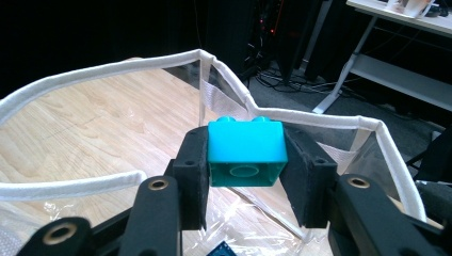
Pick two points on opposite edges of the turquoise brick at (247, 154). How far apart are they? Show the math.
Real size ≈ 3.2 cm
Opposite edges: (247, 121), (247, 186)
Size in pixels = 186 − 121 = 65 px
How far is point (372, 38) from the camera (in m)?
1.61
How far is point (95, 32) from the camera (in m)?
1.27
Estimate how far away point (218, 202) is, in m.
0.34
